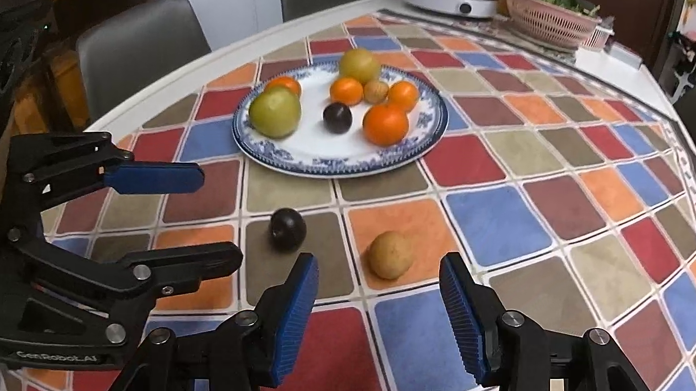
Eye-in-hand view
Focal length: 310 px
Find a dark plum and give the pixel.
<287, 229>

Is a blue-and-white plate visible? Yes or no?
Yes.

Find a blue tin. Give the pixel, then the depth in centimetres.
Not in frame.

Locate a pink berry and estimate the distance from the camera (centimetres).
Not found.

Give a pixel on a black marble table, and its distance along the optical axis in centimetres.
No black marble table in this image.

